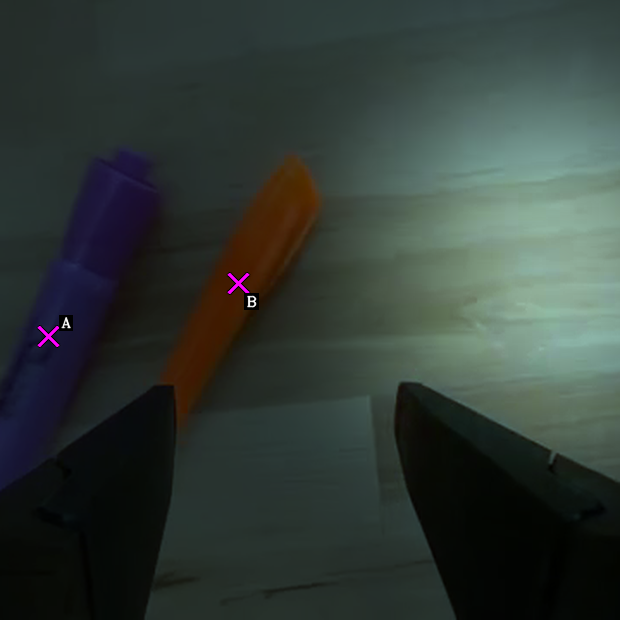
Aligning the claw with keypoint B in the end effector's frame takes 1.1 cm left and 1.3 cm up.
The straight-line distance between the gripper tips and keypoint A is 6.8 cm.
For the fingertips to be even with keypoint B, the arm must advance 3.7 cm.
